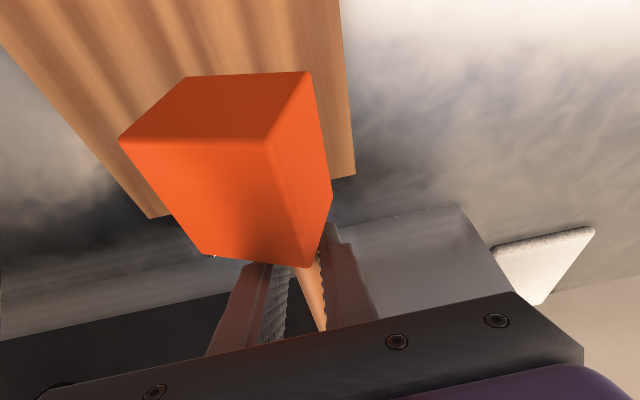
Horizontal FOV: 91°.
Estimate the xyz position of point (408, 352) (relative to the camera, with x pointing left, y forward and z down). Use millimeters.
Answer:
(-17, 61, 29)

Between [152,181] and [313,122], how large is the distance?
56 millimetres

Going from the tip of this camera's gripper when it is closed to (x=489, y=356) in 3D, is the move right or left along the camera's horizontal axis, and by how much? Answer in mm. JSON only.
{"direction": "right", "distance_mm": 40}

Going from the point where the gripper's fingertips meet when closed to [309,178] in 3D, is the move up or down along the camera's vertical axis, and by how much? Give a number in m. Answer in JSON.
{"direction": "up", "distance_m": 0.035}

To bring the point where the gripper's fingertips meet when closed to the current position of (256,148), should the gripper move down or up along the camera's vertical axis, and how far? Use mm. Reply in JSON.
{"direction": "up", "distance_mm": 40}

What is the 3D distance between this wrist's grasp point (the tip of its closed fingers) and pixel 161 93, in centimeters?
24.8

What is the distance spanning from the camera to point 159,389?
64mm

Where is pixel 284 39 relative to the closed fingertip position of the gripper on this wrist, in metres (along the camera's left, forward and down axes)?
(0.024, 0.121, -0.183)

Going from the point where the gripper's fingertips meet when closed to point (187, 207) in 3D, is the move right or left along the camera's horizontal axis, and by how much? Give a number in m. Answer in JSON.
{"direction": "left", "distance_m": 0.036}

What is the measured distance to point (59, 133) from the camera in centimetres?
36.0

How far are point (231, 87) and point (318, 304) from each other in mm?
159

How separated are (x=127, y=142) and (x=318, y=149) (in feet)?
0.20

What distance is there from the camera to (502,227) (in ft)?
2.06

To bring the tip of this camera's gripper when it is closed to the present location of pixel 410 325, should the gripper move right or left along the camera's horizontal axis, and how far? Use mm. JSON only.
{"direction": "right", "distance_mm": 30}

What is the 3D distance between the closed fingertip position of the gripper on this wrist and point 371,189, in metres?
0.33

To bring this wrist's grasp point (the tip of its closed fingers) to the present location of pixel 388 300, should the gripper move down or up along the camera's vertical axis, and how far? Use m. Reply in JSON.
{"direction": "down", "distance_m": 0.117}

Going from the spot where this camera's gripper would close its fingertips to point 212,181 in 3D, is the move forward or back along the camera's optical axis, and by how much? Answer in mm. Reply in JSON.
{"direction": "back", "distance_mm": 90}

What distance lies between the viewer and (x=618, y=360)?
1.68 metres

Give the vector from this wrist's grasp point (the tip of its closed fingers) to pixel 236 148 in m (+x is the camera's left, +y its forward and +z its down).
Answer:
(0.011, -0.102, -0.041)

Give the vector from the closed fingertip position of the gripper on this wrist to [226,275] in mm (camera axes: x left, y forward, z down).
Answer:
(146, 340, 99)
